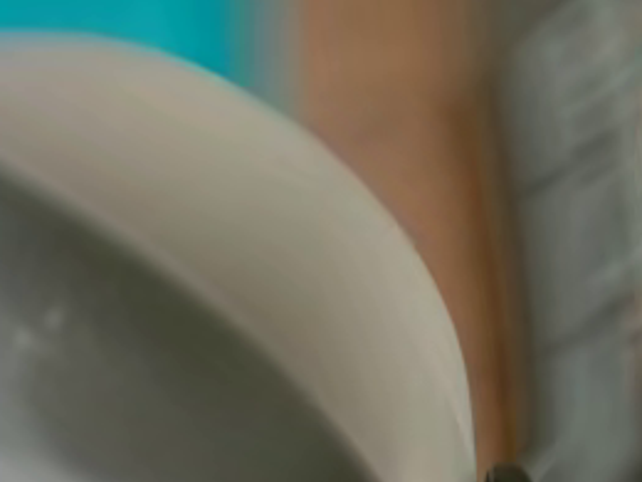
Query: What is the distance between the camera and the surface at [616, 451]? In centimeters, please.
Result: 31.0 centimetres
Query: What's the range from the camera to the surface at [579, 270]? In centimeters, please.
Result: 31.9 centimetres
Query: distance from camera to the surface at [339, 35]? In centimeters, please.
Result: 30.9 centimetres
